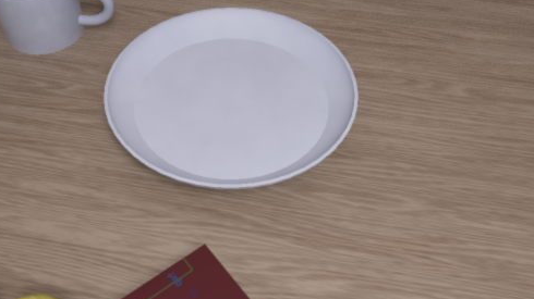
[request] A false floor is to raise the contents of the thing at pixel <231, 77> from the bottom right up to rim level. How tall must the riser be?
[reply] 0.8 inches
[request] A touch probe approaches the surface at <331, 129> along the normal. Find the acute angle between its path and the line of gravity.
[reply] 37 deg
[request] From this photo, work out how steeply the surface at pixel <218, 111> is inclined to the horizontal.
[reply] 0 deg
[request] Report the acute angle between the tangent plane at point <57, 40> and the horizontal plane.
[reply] 89 deg
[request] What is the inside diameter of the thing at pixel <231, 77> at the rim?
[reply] 8.2 inches
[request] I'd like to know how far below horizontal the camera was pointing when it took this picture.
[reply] 51 deg
